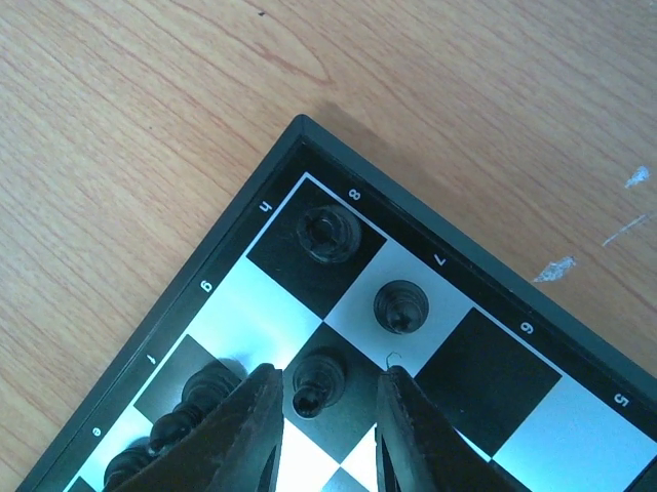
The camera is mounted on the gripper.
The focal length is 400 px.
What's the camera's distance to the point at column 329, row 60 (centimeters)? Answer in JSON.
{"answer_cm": 14.1}
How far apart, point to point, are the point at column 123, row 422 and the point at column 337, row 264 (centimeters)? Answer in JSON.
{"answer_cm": 8.9}
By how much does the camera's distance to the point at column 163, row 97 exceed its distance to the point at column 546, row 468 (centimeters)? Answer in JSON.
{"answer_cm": 3.6}
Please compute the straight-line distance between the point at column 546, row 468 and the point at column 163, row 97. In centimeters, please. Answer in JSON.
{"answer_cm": 17.6}
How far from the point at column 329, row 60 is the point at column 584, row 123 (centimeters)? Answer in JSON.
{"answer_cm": 8.7}
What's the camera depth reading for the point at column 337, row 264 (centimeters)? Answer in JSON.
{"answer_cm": 12.3}
